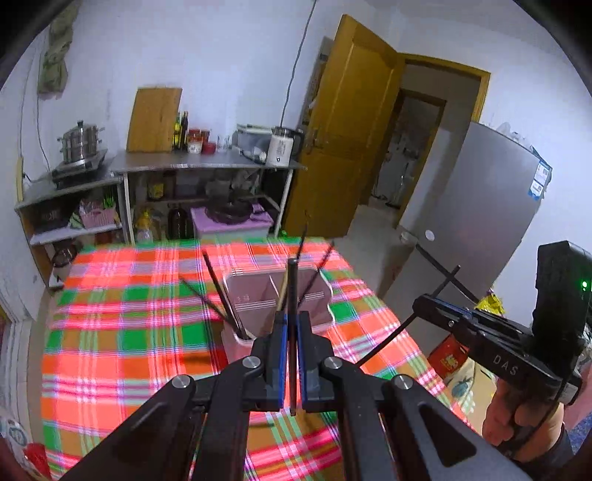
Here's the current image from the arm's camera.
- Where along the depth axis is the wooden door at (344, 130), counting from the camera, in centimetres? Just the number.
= 149.9
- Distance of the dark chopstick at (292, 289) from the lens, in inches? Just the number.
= 4.1
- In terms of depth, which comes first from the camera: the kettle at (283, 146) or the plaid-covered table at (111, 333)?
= plaid-covered table
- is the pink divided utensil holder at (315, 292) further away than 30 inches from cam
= No.
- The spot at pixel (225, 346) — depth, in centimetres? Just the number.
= 34.5
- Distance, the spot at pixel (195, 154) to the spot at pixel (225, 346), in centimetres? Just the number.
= 127.8
